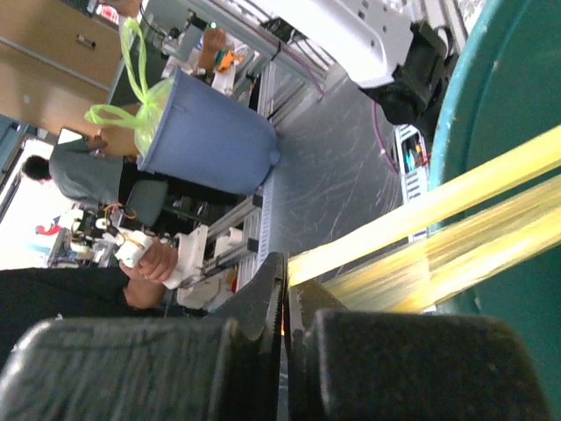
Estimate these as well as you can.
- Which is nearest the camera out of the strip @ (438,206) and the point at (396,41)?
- The strip @ (438,206)
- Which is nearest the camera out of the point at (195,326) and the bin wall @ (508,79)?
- The point at (195,326)
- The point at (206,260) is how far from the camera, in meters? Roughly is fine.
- Roughly 0.99 meters
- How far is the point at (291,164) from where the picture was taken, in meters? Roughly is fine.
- Roughly 0.77 meters
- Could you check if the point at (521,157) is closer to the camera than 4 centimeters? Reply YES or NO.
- NO
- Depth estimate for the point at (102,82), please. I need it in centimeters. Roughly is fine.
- Roughly 327 centimeters
